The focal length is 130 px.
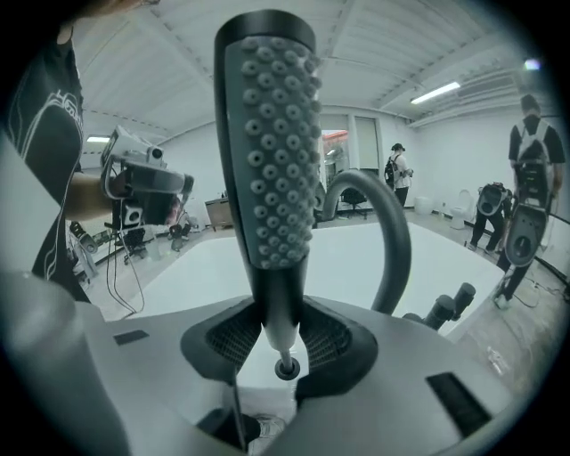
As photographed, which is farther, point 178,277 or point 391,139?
point 391,139

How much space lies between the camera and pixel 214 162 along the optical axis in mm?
2898

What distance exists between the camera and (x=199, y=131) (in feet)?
8.436

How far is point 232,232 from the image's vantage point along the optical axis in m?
2.922

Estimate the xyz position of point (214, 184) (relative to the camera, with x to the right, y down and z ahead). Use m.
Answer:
(-1.722, -1.123, 3.081)

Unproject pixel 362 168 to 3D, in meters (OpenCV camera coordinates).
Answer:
(2.013, -1.543, 2.964)

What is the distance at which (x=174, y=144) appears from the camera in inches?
102.87

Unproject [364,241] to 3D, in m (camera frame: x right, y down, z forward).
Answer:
(0.463, 0.070, 0.692)

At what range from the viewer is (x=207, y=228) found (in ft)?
10.598

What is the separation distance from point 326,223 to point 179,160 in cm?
396.3

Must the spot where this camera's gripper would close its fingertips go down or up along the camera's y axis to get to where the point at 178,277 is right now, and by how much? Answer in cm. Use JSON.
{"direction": "down", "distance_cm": 17.4}

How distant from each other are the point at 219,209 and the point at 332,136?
321.6cm

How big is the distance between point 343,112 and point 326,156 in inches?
47.33

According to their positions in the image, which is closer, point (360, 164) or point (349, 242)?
point (349, 242)

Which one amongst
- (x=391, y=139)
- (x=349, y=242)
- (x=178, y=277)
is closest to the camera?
(x=178, y=277)

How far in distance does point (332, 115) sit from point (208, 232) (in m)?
4.146

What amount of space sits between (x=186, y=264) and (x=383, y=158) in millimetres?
4193

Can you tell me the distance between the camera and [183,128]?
2377mm

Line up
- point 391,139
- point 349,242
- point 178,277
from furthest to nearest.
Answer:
point 391,139 → point 349,242 → point 178,277

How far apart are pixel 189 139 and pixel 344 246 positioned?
407.0 cm

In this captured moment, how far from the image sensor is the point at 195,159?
9.257ft

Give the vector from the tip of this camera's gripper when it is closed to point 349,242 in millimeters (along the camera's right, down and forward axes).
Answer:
(383, 22, 605)

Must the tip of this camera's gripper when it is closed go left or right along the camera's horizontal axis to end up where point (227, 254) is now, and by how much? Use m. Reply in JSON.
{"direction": "left", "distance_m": 0.309}

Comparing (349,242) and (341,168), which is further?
(341,168)

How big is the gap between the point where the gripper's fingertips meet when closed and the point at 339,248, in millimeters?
680

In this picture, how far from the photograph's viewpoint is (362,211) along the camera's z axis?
9.898 ft

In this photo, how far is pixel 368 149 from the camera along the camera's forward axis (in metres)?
2.780
